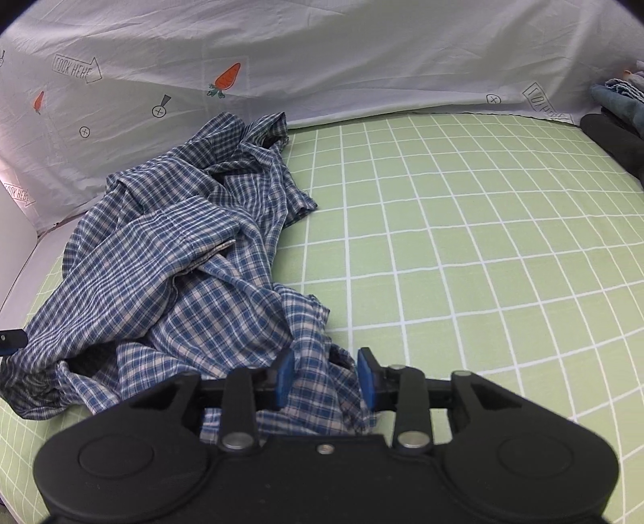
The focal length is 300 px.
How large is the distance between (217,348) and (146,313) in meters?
0.059

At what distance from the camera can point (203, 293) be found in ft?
0.627

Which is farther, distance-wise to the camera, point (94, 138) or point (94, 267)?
point (94, 138)

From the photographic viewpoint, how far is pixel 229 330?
18.2 centimetres

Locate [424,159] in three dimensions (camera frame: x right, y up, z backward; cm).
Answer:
(11.9, 15.1, -33.4)

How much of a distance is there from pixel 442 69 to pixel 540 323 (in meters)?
0.429

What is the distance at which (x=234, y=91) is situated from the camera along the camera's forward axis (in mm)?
408

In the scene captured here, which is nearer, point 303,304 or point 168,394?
point 168,394

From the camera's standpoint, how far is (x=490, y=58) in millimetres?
334

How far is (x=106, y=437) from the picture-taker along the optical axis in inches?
1.80

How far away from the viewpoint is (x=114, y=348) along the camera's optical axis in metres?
0.186

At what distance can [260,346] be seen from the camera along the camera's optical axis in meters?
0.178

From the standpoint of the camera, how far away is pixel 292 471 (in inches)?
1.86

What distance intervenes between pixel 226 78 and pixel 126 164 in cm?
27.6

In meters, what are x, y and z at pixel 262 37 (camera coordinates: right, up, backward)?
(-0.102, 0.376, -0.339)

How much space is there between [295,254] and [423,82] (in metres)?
0.381

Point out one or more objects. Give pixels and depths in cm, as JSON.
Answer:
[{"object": "white grid", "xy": [462, 257], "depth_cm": 23.2}, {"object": "crumpled blue plaid shirt", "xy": [168, 257], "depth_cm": 19.4}]

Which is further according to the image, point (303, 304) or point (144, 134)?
point (144, 134)
